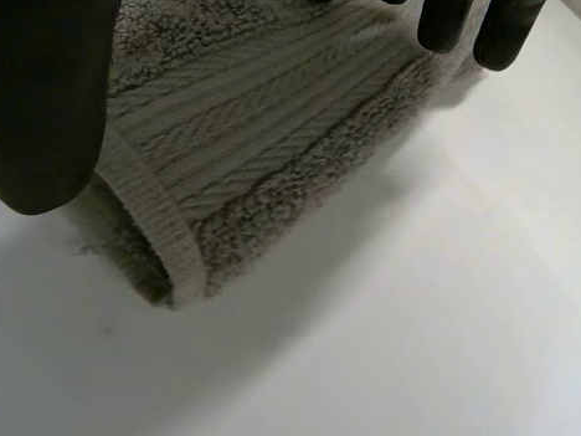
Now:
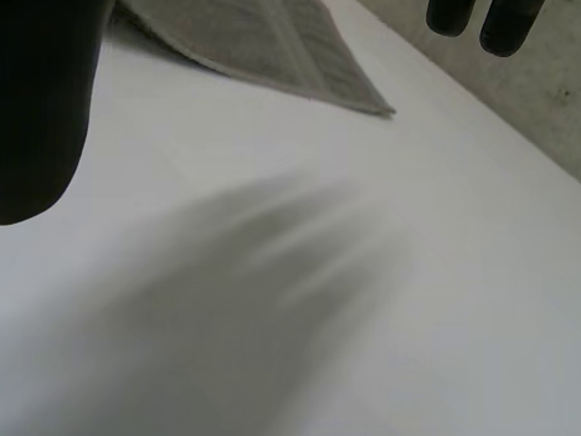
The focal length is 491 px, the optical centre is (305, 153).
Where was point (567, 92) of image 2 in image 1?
out of view
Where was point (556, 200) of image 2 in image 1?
out of view
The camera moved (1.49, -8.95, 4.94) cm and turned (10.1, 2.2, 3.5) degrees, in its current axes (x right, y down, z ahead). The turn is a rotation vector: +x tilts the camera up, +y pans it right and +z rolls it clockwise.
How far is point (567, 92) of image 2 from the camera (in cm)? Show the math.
Match in image 1: out of view, so can't triangulate
Depth by eye ~ 62.9 cm
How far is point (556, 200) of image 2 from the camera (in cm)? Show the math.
Match in image 1: out of view, so can't triangulate
Depth by eye ~ 53.1 cm
